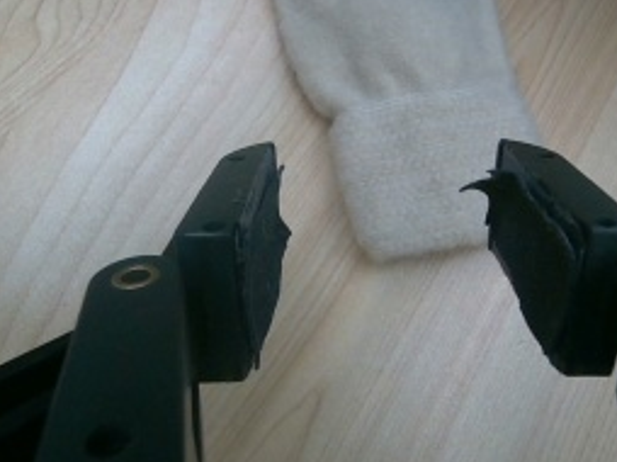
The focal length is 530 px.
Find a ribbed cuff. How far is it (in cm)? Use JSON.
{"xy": [414, 144], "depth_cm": 17.7}
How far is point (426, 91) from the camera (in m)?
0.18
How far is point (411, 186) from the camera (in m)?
0.17
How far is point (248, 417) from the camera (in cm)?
16.0
